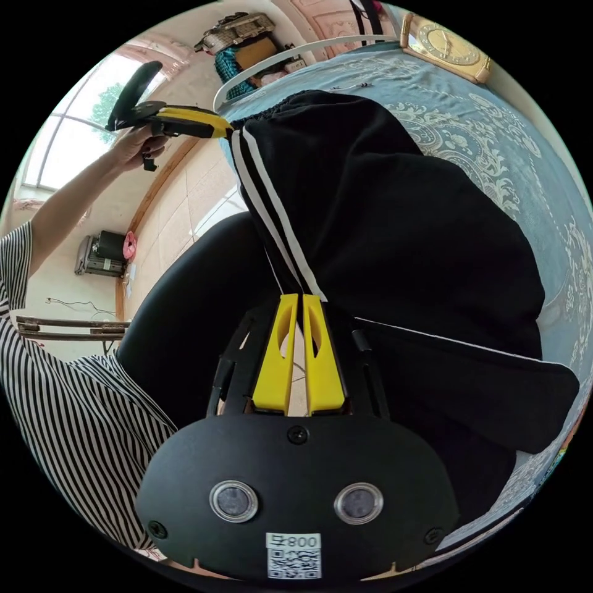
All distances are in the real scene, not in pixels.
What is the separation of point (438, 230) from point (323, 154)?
0.188m

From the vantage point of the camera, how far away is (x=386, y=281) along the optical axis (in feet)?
0.577

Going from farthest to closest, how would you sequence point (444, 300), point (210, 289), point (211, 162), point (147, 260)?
1. point (147, 260)
2. point (211, 162)
3. point (210, 289)
4. point (444, 300)

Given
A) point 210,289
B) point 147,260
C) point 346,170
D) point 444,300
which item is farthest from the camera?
point 147,260

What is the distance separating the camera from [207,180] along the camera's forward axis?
55.89 inches

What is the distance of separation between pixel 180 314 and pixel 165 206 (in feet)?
8.858

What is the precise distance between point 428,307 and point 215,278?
28.0 cm

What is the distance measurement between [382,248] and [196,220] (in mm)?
1783

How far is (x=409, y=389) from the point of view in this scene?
0.164 m

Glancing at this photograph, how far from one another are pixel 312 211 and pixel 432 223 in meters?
0.145

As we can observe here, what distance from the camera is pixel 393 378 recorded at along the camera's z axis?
0.172 m

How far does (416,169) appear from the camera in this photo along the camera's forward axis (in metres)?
0.147

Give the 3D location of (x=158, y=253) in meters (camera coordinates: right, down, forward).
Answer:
(-1.781, -0.610, 1.728)

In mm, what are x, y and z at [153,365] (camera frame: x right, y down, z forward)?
(-233, 103, 208)

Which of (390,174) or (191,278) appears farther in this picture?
(191,278)

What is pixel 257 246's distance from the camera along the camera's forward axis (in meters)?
0.248

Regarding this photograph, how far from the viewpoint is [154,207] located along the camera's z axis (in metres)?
2.032

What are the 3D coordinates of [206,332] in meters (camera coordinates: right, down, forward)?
(-0.143, 0.047, 0.243)

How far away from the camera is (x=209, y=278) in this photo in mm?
238

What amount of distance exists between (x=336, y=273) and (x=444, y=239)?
0.421 feet

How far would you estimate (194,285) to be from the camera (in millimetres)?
233

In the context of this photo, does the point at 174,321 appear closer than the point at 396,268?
No

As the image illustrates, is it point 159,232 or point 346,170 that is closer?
point 346,170
